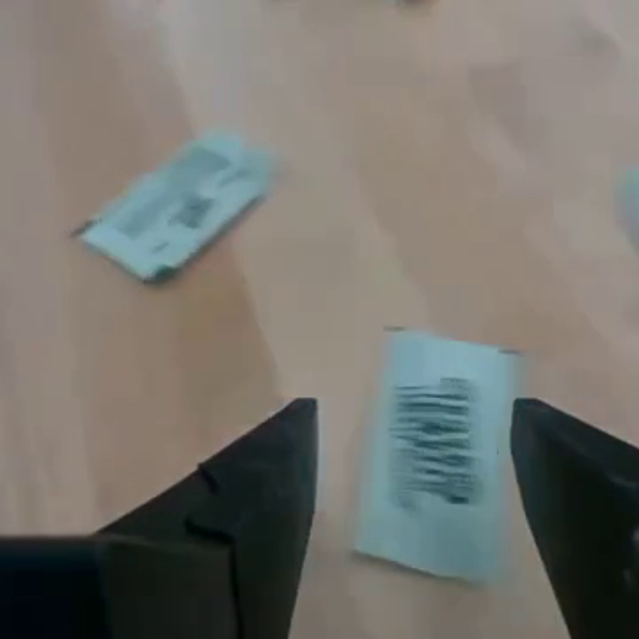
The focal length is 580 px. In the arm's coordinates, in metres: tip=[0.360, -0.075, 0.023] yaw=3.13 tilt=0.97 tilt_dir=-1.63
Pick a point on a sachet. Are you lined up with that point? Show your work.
Sachet: pixel (437, 448)
Spot straight below the gripper: (391, 483)
Gap right in the picture ≈ 0.012 m
Gap up in the picture ≈ 0.009 m
Picture right, in the arm's axes = (cos(yaw), sin(yaw)) = (cos(3.13), sin(3.13)) = (-1.000, 0.012)
Picture up, in the arm's axes = (-sin(yaw), cos(yaw)) = (-0.012, -1.000)
Move = gap right * picture right + gap up * picture up = 0.012 * (-1.000, 0.012) + 0.009 * (-0.012, -1.000) = (-0.012, -0.009) m
Target = tip + move = (0.360, -0.075) + (-0.012, -0.009) = (0.348, -0.084) m
Length of the move = sqrt((-0.012)^2 + (-0.009)^2) = 0.015 m
Lined up (within 0.02 m)? 0.015 < 0.02, so yes
